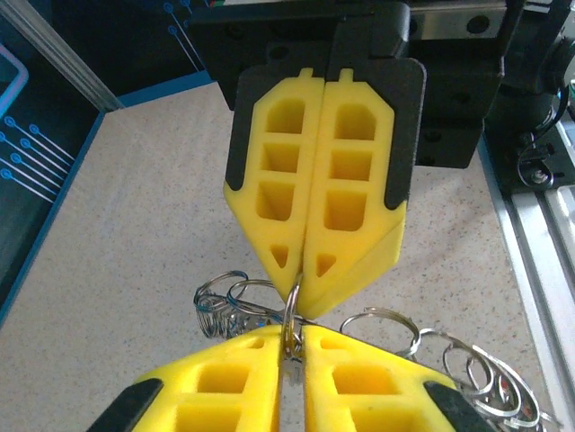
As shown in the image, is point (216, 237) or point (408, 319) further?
point (216, 237)

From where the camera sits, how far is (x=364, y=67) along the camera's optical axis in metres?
0.09

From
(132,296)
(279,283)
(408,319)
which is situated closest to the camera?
(279,283)

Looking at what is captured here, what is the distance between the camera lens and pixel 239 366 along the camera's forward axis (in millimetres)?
71

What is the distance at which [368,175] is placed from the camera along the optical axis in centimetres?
9.5

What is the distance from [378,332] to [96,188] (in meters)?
0.56

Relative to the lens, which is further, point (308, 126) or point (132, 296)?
point (132, 296)

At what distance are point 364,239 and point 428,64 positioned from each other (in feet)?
0.23

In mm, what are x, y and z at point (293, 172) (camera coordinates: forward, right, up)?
(101, 2, 12)

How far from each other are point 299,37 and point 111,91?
0.85 metres

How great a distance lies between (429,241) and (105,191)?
0.55m

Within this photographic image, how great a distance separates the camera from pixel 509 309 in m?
0.32

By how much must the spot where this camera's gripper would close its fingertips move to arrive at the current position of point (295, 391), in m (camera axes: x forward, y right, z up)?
(0.251, 0.006, -0.140)

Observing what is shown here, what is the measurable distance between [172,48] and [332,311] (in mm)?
627

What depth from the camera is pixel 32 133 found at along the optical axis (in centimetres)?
66.8

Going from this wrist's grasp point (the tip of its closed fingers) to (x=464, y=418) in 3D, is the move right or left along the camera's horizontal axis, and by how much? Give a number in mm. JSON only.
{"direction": "right", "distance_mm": 26}

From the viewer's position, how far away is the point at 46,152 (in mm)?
688

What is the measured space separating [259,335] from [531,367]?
1.019ft

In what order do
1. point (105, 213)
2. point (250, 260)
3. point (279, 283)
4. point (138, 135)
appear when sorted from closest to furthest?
1. point (279, 283)
2. point (250, 260)
3. point (105, 213)
4. point (138, 135)

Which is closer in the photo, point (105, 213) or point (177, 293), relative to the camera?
point (177, 293)

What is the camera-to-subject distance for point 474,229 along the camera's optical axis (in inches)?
14.38

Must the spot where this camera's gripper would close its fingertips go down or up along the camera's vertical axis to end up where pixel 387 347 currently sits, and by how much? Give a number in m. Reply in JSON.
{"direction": "down", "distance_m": 0.093}

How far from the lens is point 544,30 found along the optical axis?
0.29 m

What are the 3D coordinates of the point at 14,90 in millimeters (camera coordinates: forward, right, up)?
(647, -510, 233)

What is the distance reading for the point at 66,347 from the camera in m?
0.47

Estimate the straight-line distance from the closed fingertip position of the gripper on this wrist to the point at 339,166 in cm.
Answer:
4.9

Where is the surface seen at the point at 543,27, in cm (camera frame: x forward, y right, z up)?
(28.6, 21.1, 15.5)
